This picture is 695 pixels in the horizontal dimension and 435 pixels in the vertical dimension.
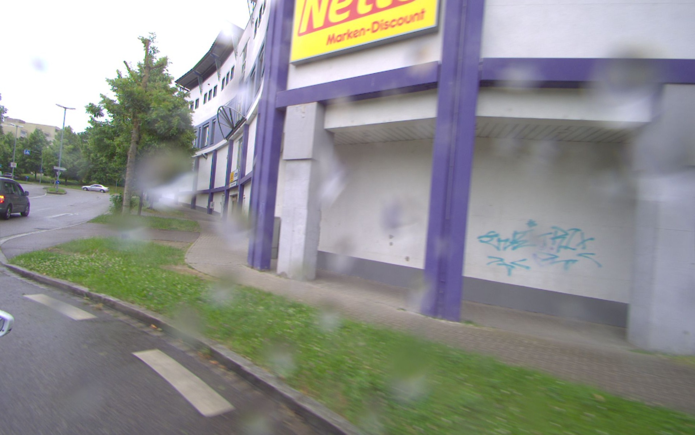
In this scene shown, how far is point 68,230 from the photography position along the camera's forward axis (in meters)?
15.2

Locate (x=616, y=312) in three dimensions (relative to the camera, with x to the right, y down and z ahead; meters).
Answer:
(5.92, 1.81, 7.90)

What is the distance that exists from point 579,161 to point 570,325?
3.56 m

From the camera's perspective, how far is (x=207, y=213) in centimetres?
4273

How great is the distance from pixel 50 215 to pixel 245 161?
514 inches

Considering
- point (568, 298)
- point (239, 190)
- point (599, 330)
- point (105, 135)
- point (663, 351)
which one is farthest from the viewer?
point (239, 190)

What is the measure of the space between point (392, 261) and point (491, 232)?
8.31 feet

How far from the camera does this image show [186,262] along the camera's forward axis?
9296 millimetres

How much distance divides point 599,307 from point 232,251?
35.1 ft

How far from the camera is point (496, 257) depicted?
839 centimetres

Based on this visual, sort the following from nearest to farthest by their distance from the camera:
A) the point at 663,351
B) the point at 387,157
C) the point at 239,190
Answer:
the point at 663,351, the point at 387,157, the point at 239,190

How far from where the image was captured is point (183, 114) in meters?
10.6

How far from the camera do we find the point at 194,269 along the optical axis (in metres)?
8.34

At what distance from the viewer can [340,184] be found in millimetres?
10542

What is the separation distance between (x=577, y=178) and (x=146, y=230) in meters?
19.5

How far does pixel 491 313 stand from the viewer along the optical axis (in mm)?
7441

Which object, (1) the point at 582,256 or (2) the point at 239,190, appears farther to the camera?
(2) the point at 239,190

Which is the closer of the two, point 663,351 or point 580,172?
point 663,351

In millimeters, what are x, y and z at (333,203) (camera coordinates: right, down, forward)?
(-460, -678, 10634)

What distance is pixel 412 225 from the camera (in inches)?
361

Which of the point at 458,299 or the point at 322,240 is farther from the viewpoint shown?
the point at 322,240

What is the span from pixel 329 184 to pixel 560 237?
619cm

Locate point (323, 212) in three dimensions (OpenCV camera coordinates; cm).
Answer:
(-77, -42, 1080)
